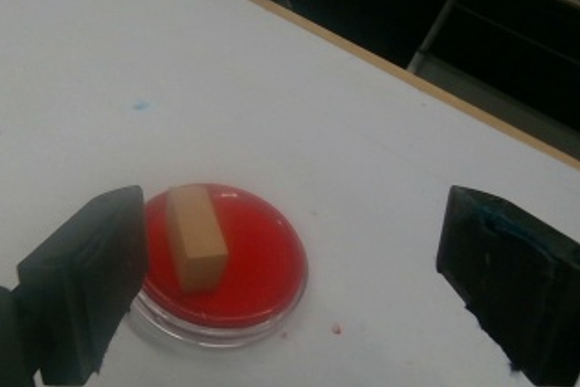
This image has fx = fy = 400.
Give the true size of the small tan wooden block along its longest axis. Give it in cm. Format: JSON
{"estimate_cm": 4.0}
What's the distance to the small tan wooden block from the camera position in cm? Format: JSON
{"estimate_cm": 14.1}
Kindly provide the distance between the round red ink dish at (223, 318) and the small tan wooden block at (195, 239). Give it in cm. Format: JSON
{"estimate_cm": 3.1}
